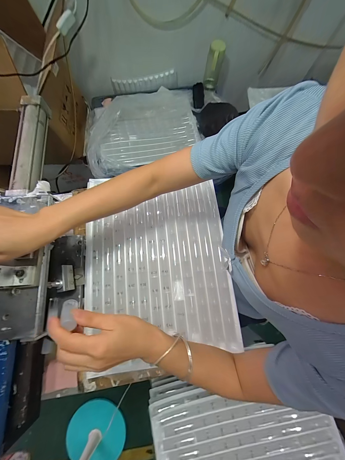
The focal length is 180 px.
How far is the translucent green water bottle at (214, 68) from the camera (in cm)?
79.6
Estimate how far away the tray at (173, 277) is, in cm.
43.4
